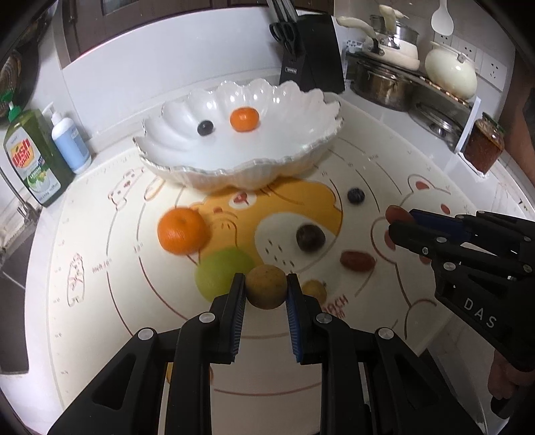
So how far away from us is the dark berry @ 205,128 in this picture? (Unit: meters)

That's 0.292 m.

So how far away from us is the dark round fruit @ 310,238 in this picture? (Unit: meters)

That's 0.176 m.

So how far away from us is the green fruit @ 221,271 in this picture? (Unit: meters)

That's 0.138 m.

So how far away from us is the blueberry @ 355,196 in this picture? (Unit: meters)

That's 0.214 m.

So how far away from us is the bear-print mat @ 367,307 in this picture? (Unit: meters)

That's 0.155 m.

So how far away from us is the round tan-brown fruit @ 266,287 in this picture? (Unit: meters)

That's 0.104 m.

